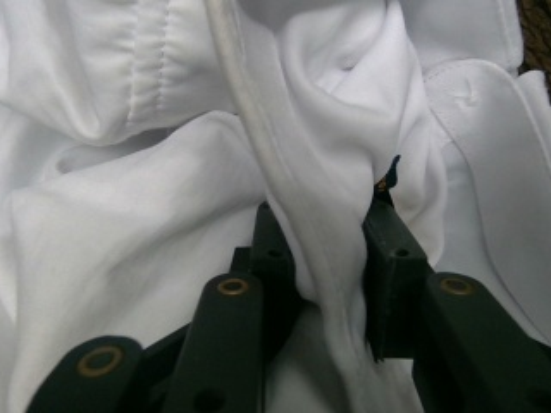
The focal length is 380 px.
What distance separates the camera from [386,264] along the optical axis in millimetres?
75

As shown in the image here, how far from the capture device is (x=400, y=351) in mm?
77

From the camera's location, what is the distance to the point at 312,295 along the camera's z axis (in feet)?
0.271

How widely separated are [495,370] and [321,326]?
38 mm

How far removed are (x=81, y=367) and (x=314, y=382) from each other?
0.143ft

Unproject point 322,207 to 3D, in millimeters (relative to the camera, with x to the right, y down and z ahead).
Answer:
(10, 0, 81)

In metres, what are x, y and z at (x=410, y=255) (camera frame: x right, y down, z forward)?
(0.027, 0.010, 0.074)

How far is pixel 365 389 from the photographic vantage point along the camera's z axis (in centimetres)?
7.5

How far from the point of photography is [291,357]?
0.079 metres

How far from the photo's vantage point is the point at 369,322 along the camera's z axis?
81mm

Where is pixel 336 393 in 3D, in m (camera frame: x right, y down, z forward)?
(0.012, 0.038, 0.075)

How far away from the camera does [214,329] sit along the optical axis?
0.205ft

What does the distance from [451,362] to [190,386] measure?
0.131ft

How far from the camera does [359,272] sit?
8.3cm

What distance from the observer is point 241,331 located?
0.202ft

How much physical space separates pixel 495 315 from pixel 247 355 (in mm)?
42

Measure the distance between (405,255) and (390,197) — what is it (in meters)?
0.026
